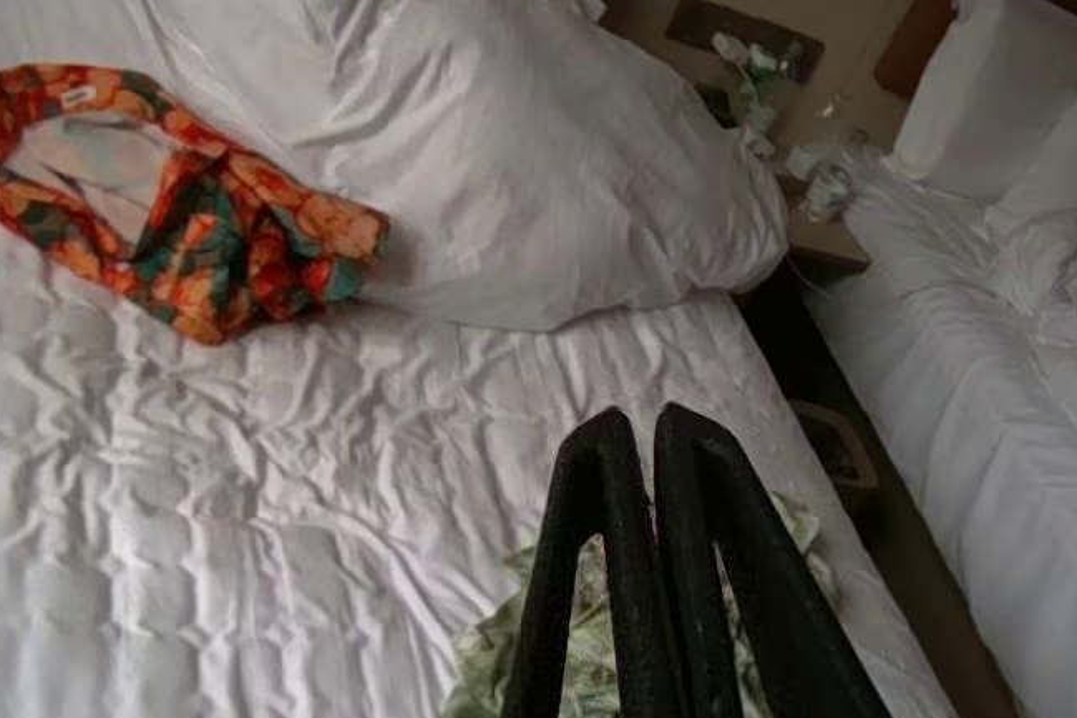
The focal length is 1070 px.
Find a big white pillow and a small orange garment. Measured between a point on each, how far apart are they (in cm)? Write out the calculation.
Big white pillow: pixel (448, 101), depth ≈ 116.8 cm
Small orange garment: pixel (256, 247), depth ≈ 107.3 cm
Gap in the image plane ≈ 25.9 cm
Depth gap = 116.8 - 107.3 = 9.5 cm
Straight-line distance = sqrt(gap in the image plane^2 + depth gap^2) = sqrt(25.9^2 + 9.5^2) = 27.6 cm
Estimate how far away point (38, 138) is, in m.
1.119
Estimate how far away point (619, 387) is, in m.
1.282
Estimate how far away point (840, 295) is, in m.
2.150
